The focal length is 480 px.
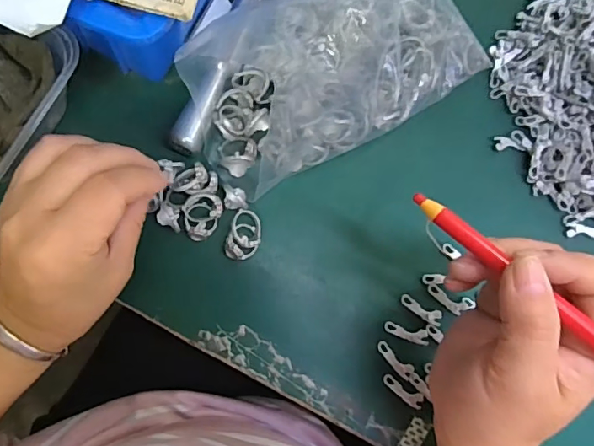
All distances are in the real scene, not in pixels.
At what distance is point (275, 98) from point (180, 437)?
8.45 inches

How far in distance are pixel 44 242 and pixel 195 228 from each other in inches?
4.06

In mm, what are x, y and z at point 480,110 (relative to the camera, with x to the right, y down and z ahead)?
(124, -77, 351)

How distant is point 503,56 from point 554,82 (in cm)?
3.7

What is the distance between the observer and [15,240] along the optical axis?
20.6cm

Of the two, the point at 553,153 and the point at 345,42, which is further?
the point at 553,153

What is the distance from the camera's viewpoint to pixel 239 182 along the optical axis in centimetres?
31.2

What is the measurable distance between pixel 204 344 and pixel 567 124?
278 mm

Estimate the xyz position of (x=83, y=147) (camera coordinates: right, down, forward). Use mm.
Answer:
(-103, -36, 222)

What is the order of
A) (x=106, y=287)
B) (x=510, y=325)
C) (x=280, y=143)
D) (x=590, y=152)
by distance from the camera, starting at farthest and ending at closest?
(x=590, y=152) > (x=280, y=143) > (x=106, y=287) > (x=510, y=325)

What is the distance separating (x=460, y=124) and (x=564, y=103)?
0.066 meters

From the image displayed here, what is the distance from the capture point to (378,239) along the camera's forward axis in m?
0.328

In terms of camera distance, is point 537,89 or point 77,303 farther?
point 537,89

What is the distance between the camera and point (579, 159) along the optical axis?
33.7 cm

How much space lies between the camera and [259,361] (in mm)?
303

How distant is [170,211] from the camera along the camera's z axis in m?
0.298

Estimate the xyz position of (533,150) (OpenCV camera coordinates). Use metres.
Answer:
(0.155, -0.048, 0.343)

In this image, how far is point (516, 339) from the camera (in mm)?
211

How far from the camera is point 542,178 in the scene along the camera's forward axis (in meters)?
0.342

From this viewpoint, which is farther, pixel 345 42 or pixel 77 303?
pixel 345 42

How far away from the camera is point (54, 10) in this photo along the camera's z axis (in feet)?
0.690

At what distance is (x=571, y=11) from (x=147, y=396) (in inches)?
16.13

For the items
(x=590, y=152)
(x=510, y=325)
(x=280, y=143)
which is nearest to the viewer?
(x=510, y=325)
